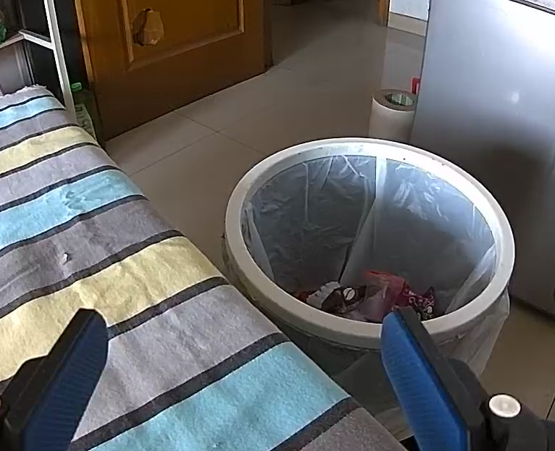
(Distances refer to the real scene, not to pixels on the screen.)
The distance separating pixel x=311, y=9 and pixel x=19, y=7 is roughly 208 centimeters.
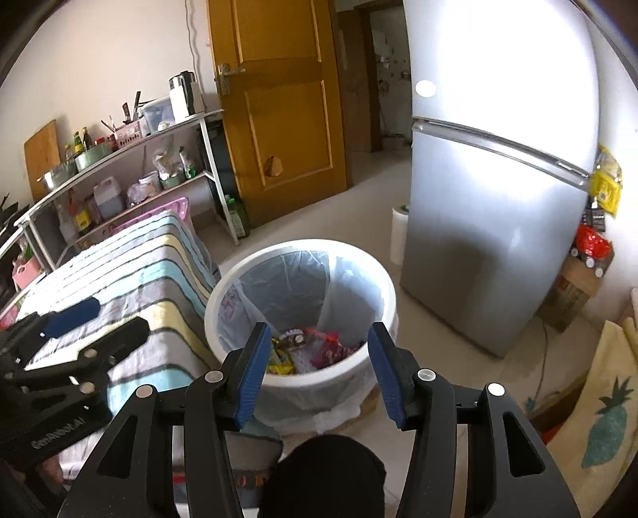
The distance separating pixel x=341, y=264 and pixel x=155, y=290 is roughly 27 centimeters.
